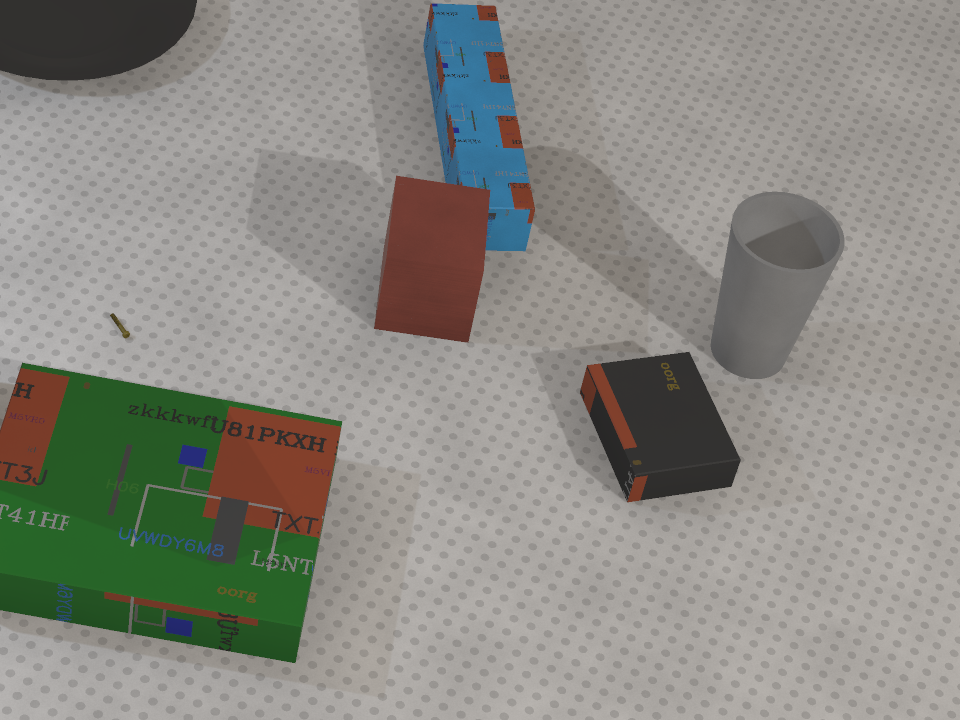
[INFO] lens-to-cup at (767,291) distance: 1.52 meters.
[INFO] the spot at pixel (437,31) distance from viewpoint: 1.71 meters.
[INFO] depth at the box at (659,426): 1.51 meters.
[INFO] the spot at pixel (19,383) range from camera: 1.44 meters.
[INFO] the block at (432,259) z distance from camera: 1.52 meters.
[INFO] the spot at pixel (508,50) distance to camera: 1.77 meters.
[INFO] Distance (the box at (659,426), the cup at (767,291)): 0.11 meters.
